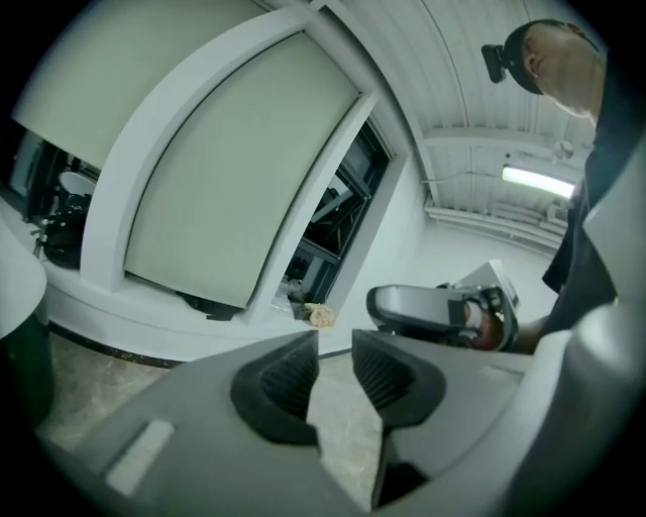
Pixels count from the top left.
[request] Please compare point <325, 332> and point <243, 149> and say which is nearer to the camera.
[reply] point <243, 149>
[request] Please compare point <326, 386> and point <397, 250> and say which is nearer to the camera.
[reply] point <326, 386>
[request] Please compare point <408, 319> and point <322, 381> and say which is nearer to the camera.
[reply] point <408, 319>
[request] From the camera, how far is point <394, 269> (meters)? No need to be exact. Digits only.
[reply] 1.95
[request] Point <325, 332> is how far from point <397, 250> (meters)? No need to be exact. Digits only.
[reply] 1.31
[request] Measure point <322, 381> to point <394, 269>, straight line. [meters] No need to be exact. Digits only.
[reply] 1.57
